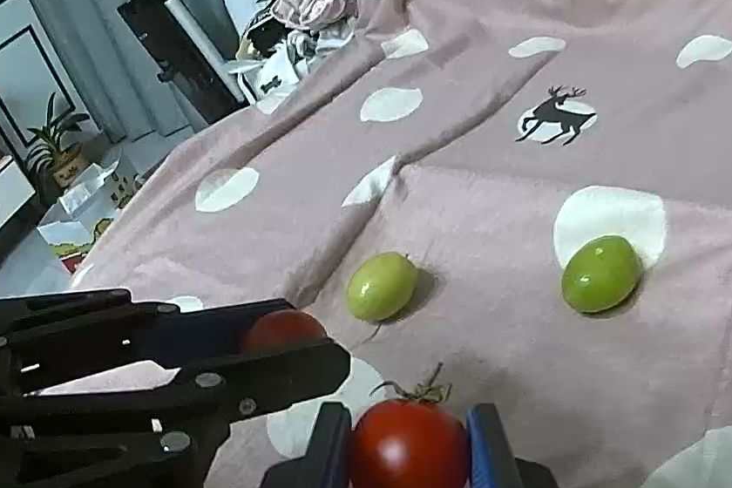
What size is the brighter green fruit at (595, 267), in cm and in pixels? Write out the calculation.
Physical span ≈ 3.6 cm
Endpoints: (585, 245), (615, 306)
Span in pixels = √((615 - 585)² + (306 - 245)²) = 68 px
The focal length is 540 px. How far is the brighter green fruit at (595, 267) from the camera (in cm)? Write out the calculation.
Distance from the camera = focal length × physical span / span in pixels = 540 × 3.6 / 68 = 28.6 cm
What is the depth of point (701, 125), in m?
0.376
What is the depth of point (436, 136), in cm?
43.0
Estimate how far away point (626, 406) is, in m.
0.238
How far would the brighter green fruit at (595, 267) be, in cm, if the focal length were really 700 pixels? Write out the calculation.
Distance from the camera = focal length × physical span / span in pixels = 700 × 3.6 / 68 = 37.1 cm
